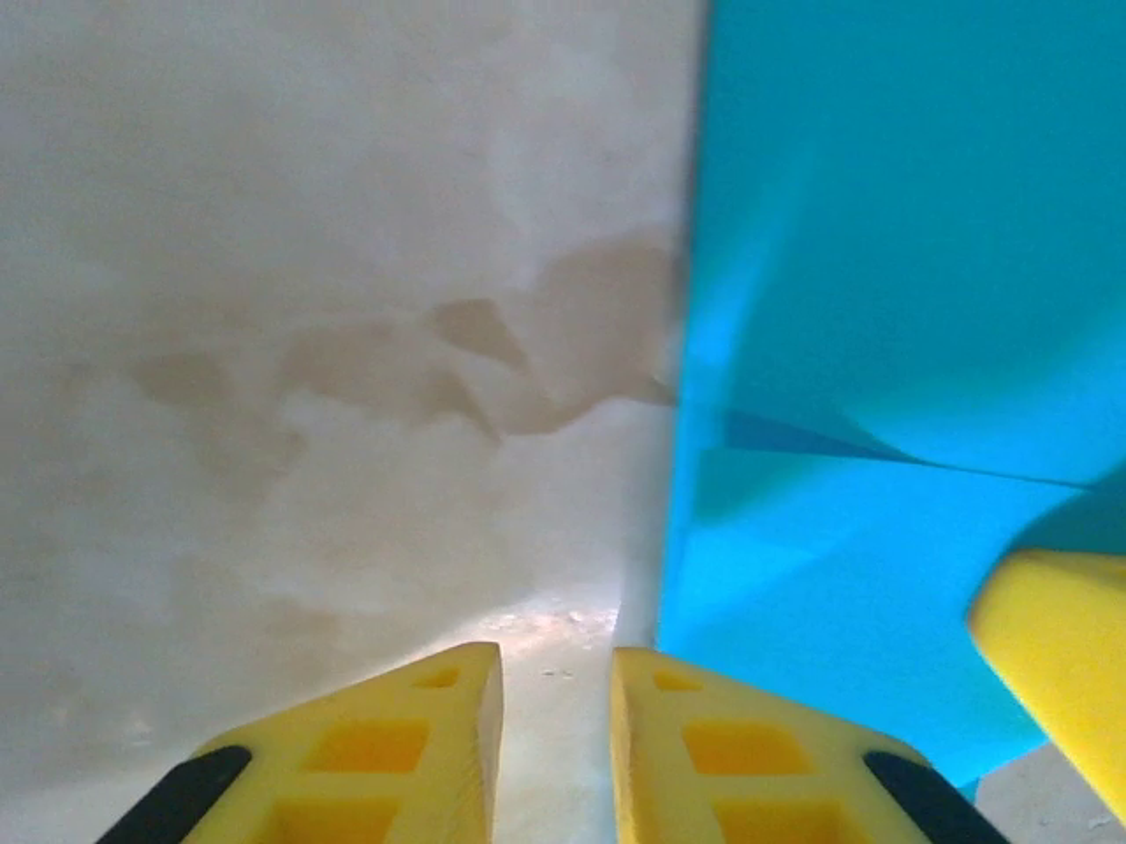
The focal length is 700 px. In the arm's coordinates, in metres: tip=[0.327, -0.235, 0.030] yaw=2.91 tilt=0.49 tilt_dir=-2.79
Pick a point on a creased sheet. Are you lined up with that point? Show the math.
Creased sheet: at (882, 350)
Going straight down, the gripper lands at: (516, 629)
Error right in the picture: about 0.062 m
Error up in the picture: about 0.042 m
Picture right, in the arm's axes = (cos(yaw), sin(yaw)) = (cos(2.91), sin(2.91)) = (-0.973, 0.230)
Picture up, in the arm's axes = (-sin(yaw), cos(yaw)) = (-0.230, -0.973)
Move = error right * picture right + error up * picture up = 0.062 * (-0.973, 0.230) + 0.042 * (-0.230, -0.973) = (-0.070, -0.027) m
New position = tip + move = (0.327, -0.235) + (-0.070, -0.027) = (0.257, -0.262) m
Length of the move = sqrt((-0.070)^2 + (-0.027)^2) = 0.075 m
Lined up (within 0.02 m)? 0.075 >= 0.02, so no
